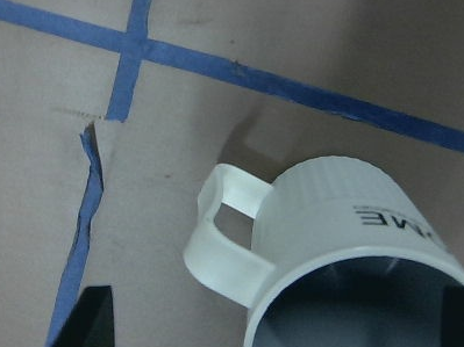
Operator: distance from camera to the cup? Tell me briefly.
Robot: The range from the camera to the cup is 26.3 centimeters.
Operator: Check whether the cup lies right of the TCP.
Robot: Yes.
